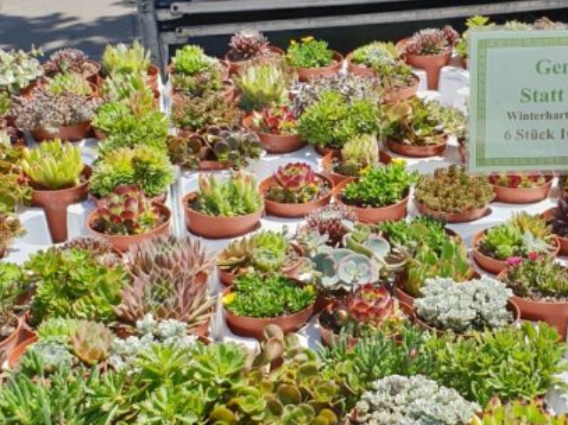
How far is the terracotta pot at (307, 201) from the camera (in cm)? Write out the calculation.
Endpoints: (259, 190), (332, 193)
Real span ≈ 19.5 cm
Span in pixels = √((332 - 259)² + (193 - 190)²) = 73 px
Focal length ≈ 1100 px
Depth = focal length · real span / span in pixels = 1100 · 19.5 / 73 = 293.8 cm
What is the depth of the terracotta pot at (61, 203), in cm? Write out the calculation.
Endpoints: (84, 171), (54, 244)
Real span ≈ 21.7 cm
Span in pixels = √((84 - 54)² + (244 - 171)²) = 79 px
Depth = focal length · real span / span in pixels = 1100 · 21.7 / 79 = 302.2 cm
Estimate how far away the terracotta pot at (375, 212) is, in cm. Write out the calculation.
Endpoints: (334, 202), (409, 206)
Real span ≈ 19.5 cm
Span in pixels = √((409 - 334)² + (206 - 202)²) = 75 px
Depth = focal length · real span / span in pixels = 1100 · 19.5 / 75 = 286.0 cm
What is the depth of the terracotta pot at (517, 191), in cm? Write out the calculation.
Endpoints: (489, 180), (553, 180)
Real span ≈ 17.2 cm
Span in pixels = 553 - 489 = 64 px
Depth = focal length · real span / span in pixels = 1100 · 17.2 / 64 = 295.6 cm
